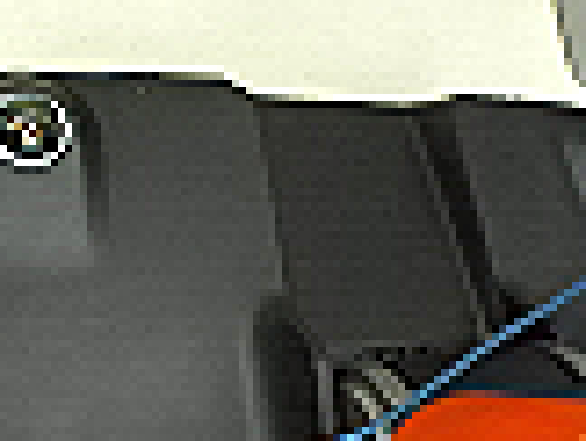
Estimate, in the real 3D scene, the distance from the spot at pixel <32, 328> to the spot at pixel <242, 314>. [centimeters]
13.8 cm
Depth estimate for the spot at pixel <39, 234>, please. [centimeters]
43.7 cm
Check which of the spot at pixel <575, 126> and the spot at pixel <271, 256> is farther from the camera.
The spot at pixel <575, 126>
Need depth of the spot at pixel <264, 191> from the camera. [centimeters]
50.3 cm
How far apart, point to point, are the spot at pixel <271, 256> and the spot at pixel <184, 213>, in centimeters?
7.1 cm
